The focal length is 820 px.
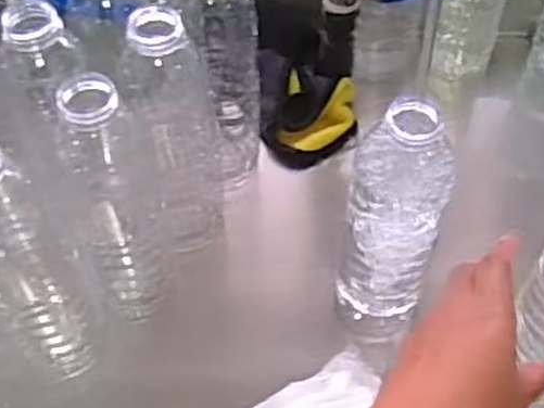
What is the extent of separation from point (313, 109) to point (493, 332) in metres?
0.31

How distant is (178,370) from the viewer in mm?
579

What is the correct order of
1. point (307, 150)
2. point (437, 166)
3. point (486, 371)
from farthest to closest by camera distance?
point (307, 150) → point (437, 166) → point (486, 371)

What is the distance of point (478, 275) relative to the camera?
1.463 feet

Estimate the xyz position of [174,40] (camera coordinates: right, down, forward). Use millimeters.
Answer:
(-56, -94, 477)

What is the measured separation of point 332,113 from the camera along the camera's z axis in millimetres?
682

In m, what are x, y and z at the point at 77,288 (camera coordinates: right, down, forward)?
(-0.130, 0.056, 0.565)

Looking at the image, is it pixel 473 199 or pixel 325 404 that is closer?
pixel 325 404

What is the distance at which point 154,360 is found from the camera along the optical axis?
1.884ft

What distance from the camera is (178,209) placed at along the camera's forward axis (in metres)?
0.58

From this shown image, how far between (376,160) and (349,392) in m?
0.14

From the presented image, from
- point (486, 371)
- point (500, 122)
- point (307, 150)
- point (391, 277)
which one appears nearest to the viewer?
point (486, 371)

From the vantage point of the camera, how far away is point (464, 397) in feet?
1.24

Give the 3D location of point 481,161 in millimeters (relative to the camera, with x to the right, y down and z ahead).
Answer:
(208, -42, 803)

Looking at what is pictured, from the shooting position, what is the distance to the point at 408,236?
1.625 ft

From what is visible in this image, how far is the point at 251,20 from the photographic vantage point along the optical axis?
535mm

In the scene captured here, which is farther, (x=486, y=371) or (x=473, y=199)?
(x=473, y=199)

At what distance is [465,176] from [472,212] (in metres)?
0.04

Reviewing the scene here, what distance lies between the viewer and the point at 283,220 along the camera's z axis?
2.634 ft

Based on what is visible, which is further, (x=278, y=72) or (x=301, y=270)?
(x=301, y=270)

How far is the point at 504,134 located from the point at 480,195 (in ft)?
0.23

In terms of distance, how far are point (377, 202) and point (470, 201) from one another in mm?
377

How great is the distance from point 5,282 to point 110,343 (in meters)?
0.08
